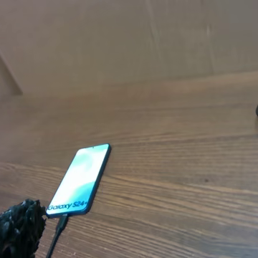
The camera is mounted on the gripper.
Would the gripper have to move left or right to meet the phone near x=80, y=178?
left

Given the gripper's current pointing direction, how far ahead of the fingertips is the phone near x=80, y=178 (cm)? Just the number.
25.9

